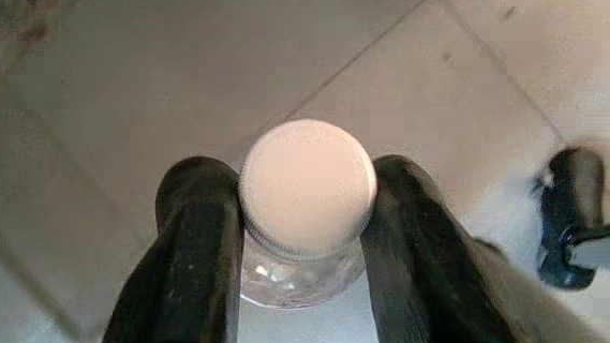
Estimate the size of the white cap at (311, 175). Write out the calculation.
Real size ~ 2.9 cm
Opposite edges: (285, 255), (328, 124)
Apparent size = sqrt((328 - 285)**2 + (255 - 124)**2) = 138 px
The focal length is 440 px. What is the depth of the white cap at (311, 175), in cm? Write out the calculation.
Distance from the camera = focal length * real size / apparent size = 440 * 2.9 / 138 = 9.2 cm
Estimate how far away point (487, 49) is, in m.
0.607
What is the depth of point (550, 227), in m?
0.585
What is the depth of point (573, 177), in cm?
57.7
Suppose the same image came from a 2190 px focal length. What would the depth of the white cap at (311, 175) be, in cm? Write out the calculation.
Distance from the camera = focal length * real size / apparent size = 2190 * 2.9 / 138 = 46.0 cm
